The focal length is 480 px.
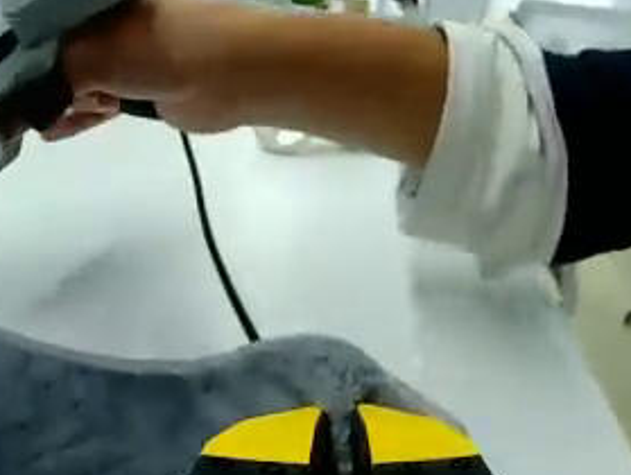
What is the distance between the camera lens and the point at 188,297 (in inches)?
8.38

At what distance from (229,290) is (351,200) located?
0.146 m

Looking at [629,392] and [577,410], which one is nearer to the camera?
[577,410]

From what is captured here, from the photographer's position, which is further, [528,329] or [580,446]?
[528,329]

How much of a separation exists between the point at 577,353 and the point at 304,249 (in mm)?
154

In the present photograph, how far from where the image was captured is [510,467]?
0.469 ft

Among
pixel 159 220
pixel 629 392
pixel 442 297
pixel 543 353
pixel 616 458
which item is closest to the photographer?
pixel 616 458

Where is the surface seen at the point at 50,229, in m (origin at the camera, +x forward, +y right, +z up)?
(0.246, -0.152, 0.002)

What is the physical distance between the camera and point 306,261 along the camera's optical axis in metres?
0.257

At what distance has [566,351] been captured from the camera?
0.202 m

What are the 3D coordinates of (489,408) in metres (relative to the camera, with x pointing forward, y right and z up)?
(0.169, 0.066, -0.067)

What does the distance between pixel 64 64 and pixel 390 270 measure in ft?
0.655

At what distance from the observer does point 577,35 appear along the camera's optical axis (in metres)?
0.791

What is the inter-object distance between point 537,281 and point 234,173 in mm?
229

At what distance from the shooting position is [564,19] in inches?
33.57

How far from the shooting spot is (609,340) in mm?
1696

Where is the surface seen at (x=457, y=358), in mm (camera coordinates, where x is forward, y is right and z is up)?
(196, 60, -53)

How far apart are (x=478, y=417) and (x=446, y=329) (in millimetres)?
55

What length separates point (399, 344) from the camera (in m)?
0.200

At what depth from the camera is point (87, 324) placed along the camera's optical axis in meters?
0.183

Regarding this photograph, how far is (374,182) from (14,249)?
0.869 ft

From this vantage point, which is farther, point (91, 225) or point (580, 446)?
point (91, 225)

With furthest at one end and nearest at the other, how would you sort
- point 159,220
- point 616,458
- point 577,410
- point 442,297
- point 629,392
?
1. point 629,392
2. point 159,220
3. point 442,297
4. point 577,410
5. point 616,458
